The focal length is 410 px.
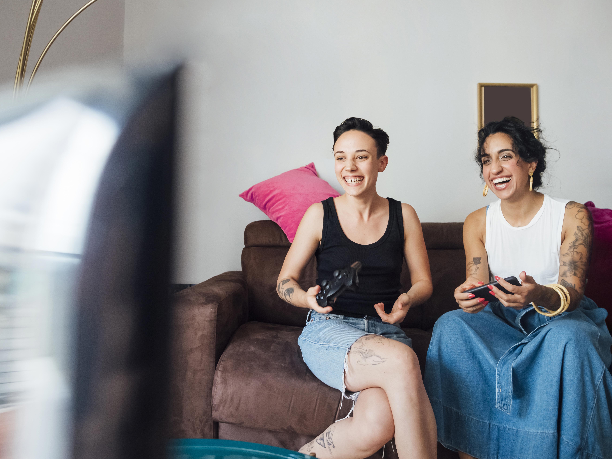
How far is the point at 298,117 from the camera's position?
2257 millimetres

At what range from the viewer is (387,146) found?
5.57ft

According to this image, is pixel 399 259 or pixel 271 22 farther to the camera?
pixel 271 22

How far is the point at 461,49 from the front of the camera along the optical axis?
2.17m

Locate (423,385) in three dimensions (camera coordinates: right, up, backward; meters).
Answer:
(0.32, -0.43, -1.12)

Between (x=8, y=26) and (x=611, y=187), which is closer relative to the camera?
(x=8, y=26)

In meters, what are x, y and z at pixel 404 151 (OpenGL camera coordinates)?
(0.54, 0.43, -2.21)

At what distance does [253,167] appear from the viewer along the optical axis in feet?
7.49

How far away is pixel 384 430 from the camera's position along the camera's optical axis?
100 cm

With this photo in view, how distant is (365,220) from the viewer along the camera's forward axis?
57.3 inches

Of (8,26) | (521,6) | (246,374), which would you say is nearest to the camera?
(246,374)

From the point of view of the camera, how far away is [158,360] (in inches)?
8.3

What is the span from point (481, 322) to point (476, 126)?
1.31m

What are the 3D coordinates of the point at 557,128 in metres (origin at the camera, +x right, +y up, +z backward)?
(1.36, 0.55, -2.14)

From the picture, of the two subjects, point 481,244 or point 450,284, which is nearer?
point 481,244

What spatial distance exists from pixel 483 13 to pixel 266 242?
1.70 m

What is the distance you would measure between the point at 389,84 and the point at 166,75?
216 cm

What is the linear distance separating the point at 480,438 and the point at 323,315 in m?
0.56

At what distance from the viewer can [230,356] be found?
1.35 m

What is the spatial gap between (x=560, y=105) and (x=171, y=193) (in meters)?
2.49

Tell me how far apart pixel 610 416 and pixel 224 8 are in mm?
2452

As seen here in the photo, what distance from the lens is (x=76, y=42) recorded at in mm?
1997

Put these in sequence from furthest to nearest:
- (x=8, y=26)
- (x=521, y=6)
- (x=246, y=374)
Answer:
1. (x=521, y=6)
2. (x=8, y=26)
3. (x=246, y=374)
